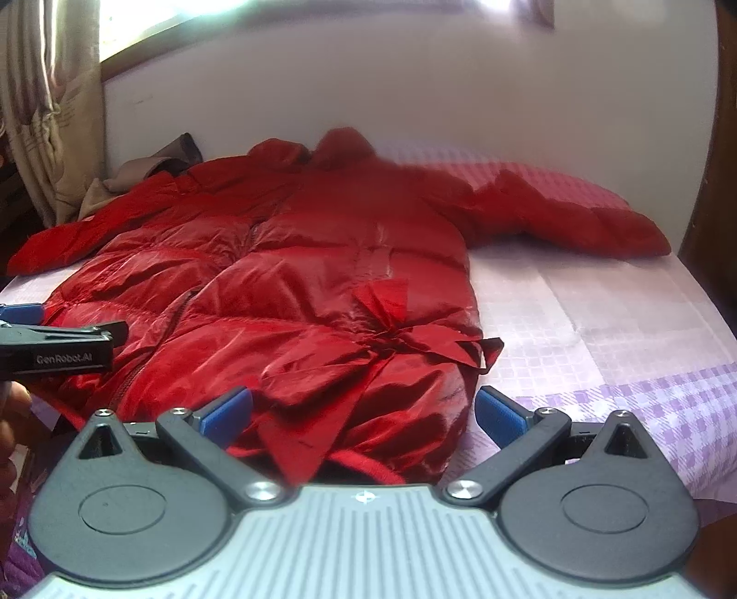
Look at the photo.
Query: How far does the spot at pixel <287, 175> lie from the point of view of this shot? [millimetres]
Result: Maybe 524 mm.
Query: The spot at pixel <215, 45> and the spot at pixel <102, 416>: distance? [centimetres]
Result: That's roughly 81.2 cm.
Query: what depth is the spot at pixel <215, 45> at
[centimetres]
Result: It's roughly 54.9 cm from the lens.
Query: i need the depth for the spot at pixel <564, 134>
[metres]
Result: I'd estimate 0.560 m.
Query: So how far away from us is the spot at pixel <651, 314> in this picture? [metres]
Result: I'd estimate 0.282 m.
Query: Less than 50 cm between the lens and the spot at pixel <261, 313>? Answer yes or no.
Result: Yes.
